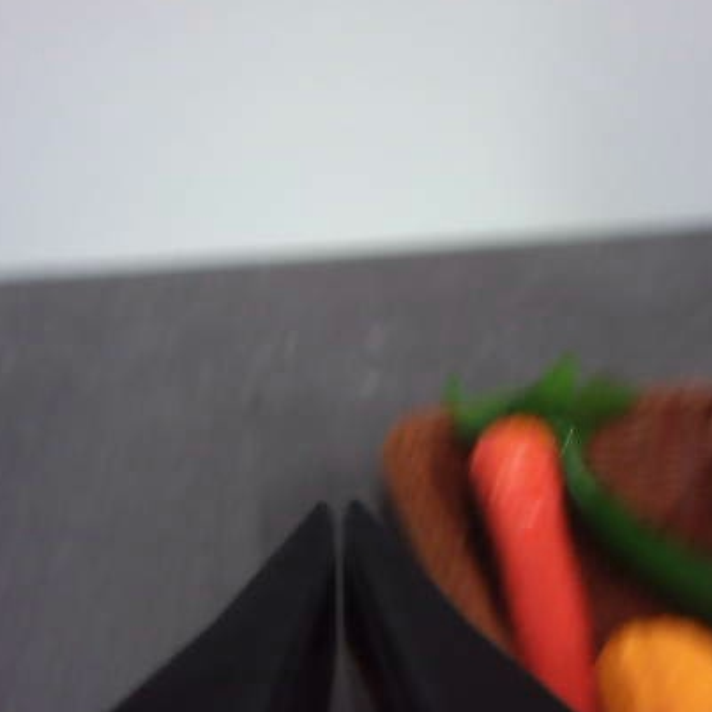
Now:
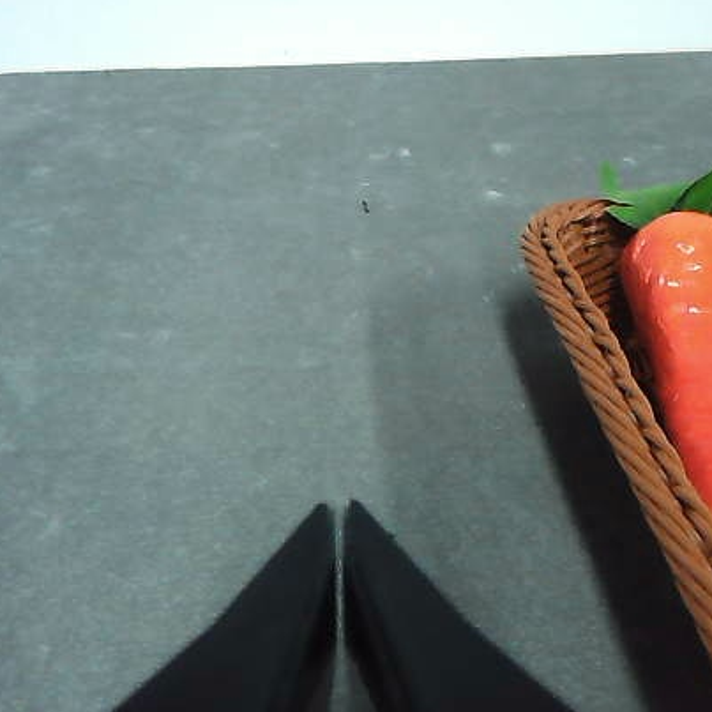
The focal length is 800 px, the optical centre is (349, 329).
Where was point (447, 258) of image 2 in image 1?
[329, 454]
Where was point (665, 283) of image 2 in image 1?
[499, 490]
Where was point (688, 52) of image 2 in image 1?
[535, 236]
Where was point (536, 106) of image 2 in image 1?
[406, 295]
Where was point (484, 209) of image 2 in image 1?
[362, 401]
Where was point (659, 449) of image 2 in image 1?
hidden
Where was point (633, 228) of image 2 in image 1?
[475, 434]
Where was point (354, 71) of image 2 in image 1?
[243, 267]
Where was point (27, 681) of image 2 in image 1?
out of view
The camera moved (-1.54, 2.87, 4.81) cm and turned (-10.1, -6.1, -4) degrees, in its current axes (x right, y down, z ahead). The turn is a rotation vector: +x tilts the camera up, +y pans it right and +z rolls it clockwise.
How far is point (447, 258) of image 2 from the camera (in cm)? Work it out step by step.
Same point in image 1: (329, 454)
Lens distortion: small
Without the rotation = (329, 454) rotated by (10.1, 6.1, 4) degrees = (411, 313)
Shift in y = 313 - 258 = 55 px
Pixels from centre = 313 - 329 = -16 px
Depth = (focal length * move down - pixels from centre * move ahead) / shift = (800 * 2.87 - (-16) * 4.81) / 55 = (2296 - (-76.96)) / 55 = 2372.96 / 55 = 43.1 cm
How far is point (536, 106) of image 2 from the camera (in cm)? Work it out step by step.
Same point in image 1: (406, 295)
Lens distortion: small
Without the rotation = (406, 295) rotated by (10.1, 6.1, 4) degrees = (502, 157)
Shift in y = 157 - 106 = 51 px
Pixels from centre = 157 - 329 = -172 px
Depth = (focal length * move down - pixels from centre * move ahead) / shift = (800 * 2.87 - (-172) * 4.81) / 51 = (2296 - (-827.32)) / 51 = 3123.32 / 51 = 61.2 cm
